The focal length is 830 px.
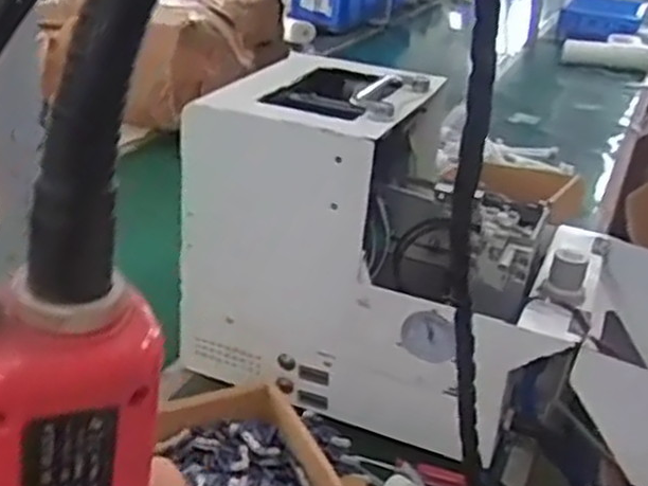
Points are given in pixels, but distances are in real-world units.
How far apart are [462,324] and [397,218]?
0.292 metres

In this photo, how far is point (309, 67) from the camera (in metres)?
0.810

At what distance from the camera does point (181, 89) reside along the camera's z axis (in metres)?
1.295

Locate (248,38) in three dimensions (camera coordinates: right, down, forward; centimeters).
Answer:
(-13.8, -37.3, 150.5)

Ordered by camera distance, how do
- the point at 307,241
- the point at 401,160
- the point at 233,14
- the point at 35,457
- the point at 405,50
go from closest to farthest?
the point at 35,457 < the point at 307,241 < the point at 401,160 < the point at 233,14 < the point at 405,50

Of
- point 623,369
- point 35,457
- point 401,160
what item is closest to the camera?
point 35,457

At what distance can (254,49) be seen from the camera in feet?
4.974

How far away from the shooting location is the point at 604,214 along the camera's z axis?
133.6cm

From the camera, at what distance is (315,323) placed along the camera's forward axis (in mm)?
703

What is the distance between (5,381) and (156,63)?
45.75 inches

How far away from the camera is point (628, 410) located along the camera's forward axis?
62.4 cm

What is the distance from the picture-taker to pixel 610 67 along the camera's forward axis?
2192 millimetres

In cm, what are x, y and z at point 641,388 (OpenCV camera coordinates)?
(22.9, 10.5, 61.3)

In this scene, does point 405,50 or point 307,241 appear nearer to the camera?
point 307,241

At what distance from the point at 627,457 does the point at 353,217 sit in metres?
0.276

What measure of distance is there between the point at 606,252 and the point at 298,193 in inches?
12.42

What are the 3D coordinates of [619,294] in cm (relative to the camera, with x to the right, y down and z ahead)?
(28.4, 5.0, 81.3)

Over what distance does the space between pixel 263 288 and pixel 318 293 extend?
0.050m

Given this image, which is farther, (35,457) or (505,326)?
(505,326)

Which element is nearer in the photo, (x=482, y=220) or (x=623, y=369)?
(x=623, y=369)

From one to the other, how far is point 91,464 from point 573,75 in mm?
2051

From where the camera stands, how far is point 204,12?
4.540 ft

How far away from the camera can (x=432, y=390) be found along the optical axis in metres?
0.686
